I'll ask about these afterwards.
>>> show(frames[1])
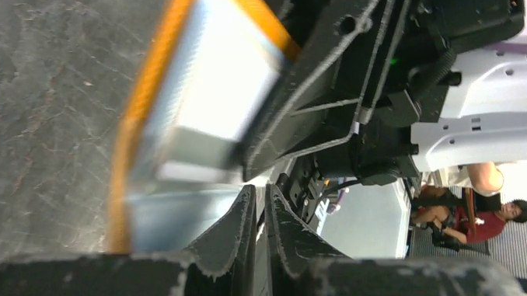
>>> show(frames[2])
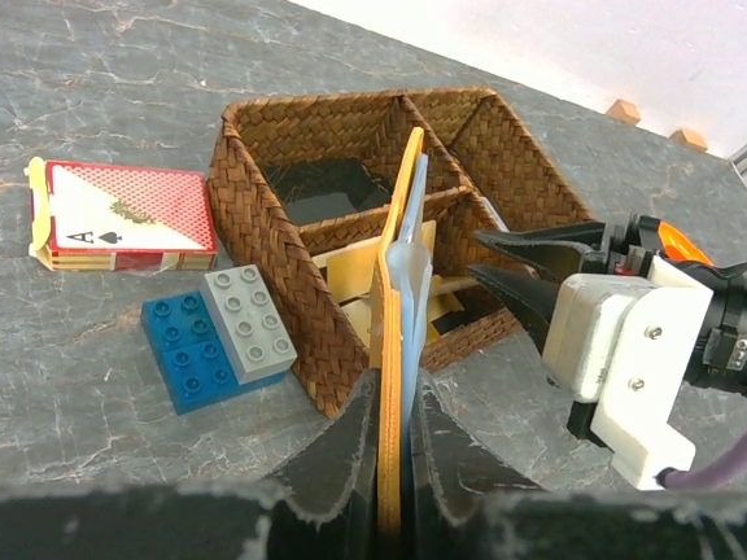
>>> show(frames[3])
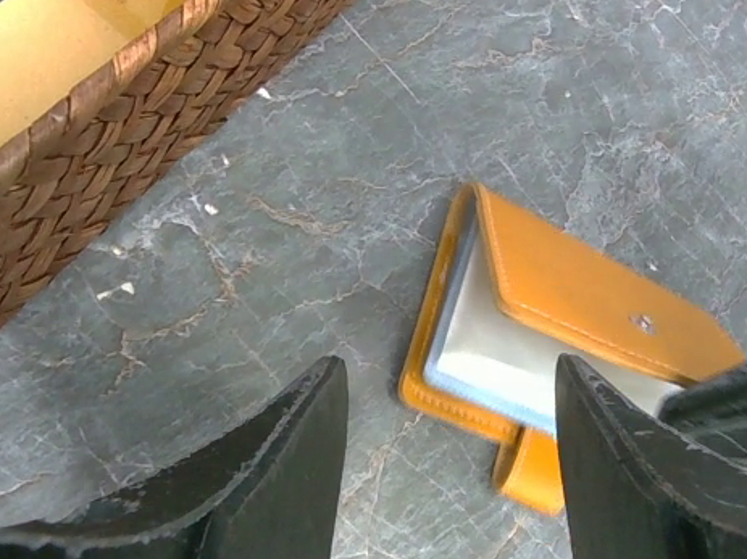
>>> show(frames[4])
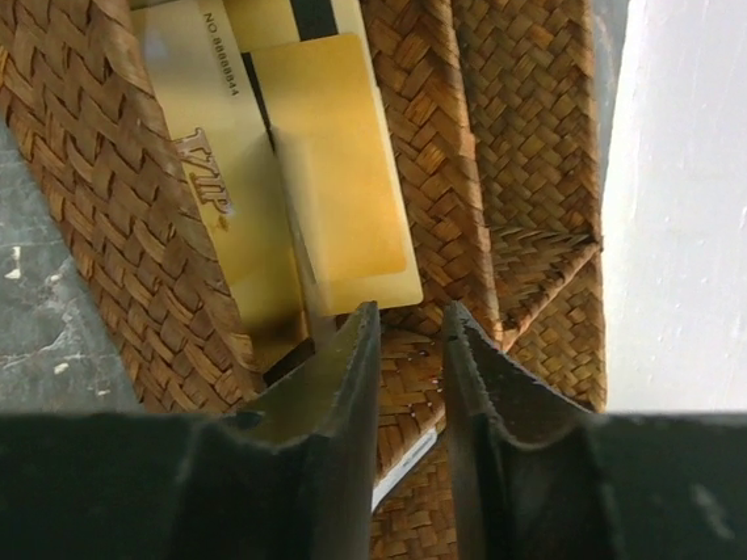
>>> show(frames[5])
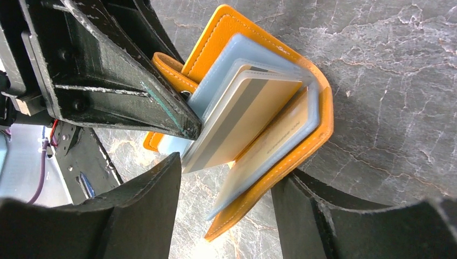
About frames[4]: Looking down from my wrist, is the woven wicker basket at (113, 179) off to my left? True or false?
True.
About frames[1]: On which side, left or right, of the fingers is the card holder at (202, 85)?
Left.
